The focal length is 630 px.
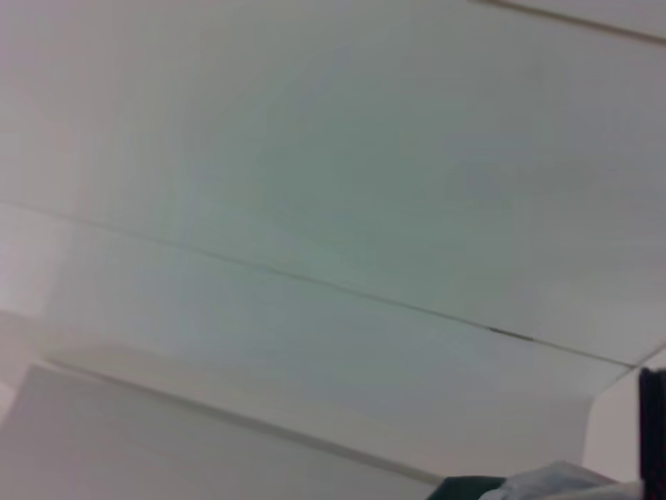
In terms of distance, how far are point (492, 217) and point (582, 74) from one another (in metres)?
0.14

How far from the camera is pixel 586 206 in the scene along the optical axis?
427 millimetres

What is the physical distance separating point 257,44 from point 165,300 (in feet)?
1.53

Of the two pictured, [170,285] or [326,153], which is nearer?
[326,153]

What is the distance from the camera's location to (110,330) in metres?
0.94

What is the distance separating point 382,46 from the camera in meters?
0.35

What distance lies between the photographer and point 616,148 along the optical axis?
0.38 metres

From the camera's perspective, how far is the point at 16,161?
0.57 m

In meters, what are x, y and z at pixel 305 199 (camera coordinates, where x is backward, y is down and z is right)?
(-0.494, -0.041, -0.027)

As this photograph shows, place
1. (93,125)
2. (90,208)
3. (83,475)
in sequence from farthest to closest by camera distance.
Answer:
(83,475)
(90,208)
(93,125)

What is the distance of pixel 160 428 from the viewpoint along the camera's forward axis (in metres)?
1.29

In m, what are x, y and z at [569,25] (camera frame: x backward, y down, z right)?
(-0.314, -0.112, 0.113)

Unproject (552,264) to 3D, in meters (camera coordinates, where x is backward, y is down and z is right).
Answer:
(-0.490, 0.009, 0.164)

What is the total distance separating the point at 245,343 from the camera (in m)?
0.82

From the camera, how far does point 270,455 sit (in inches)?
49.11

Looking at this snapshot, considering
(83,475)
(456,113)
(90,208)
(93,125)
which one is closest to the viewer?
(456,113)

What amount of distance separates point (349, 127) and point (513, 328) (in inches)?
11.08

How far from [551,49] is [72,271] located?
63.0cm

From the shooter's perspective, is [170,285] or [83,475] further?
[83,475]

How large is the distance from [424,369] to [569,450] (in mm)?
259

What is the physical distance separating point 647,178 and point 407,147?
0.489 ft

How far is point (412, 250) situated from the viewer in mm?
516

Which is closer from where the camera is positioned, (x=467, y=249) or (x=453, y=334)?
(x=467, y=249)
